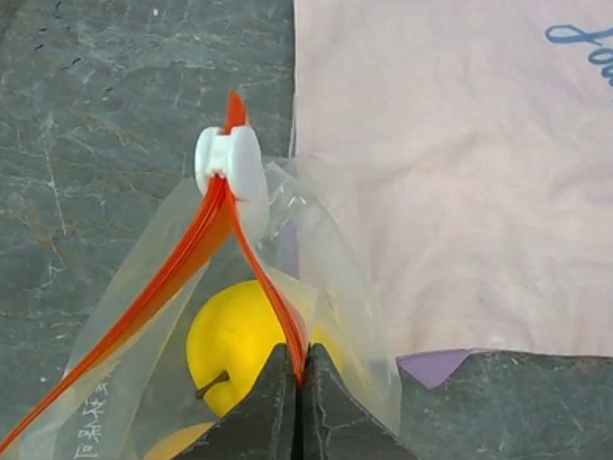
Q: distance between the point at (114, 105) and the point at (476, 93)? Answer in centimeters. Answer: 24.1 centimetres
What is the depth value of the point at (199, 74)? Answer in centimeters. Answer: 43.0 centimetres
Depth reading at the point at (607, 213)? Answer in centimeters. Answer: 40.0 centimetres
Looking at this photo, what's the depth of the point at (114, 105)? Answer in centimeters. Answer: 41.9 centimetres
depth of the point at (13, 365)
Answer in centimeters. Answer: 36.4 centimetres
